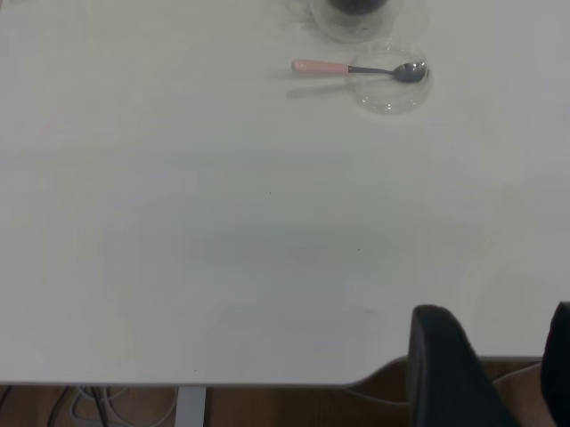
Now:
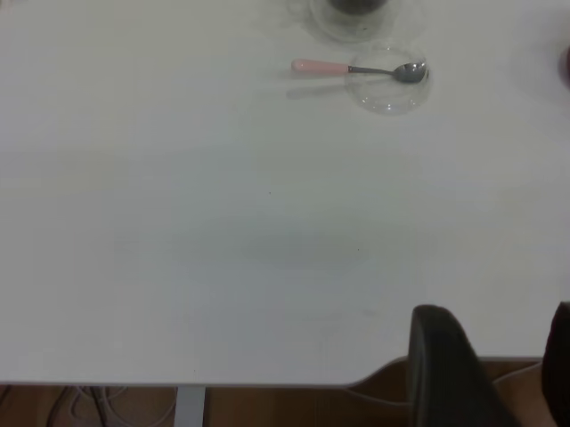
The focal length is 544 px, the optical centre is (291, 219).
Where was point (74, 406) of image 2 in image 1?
[75, 407]
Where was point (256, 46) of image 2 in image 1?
[257, 46]
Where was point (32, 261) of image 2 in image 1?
[32, 261]
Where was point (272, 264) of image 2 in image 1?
[272, 264]
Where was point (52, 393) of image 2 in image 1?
[53, 394]
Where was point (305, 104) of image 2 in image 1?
[305, 104]
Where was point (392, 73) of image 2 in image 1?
[392, 73]
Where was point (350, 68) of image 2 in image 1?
[350, 69]
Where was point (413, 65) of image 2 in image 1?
[413, 64]
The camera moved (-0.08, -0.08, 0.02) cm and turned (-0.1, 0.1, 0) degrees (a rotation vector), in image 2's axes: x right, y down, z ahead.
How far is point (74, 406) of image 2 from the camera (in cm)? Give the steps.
In image 1: (75, 407)
Lens distortion: small
Without the rotation = (75, 407) rotated by (0.1, -0.1, 0) degrees = (74, 406)
Disparity in x = 74 − 74 = 0 px, too small to triangulate
Depth ≈ 130.7 cm
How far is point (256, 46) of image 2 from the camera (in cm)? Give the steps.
In image 1: (257, 46)
Lens distortion: small
Without the rotation = (257, 46) rotated by (0.1, -0.1, 0) degrees = (256, 45)
Disparity in y = 45 − 46 = -1 px, too small to triangulate
Depth ≈ 59.6 cm
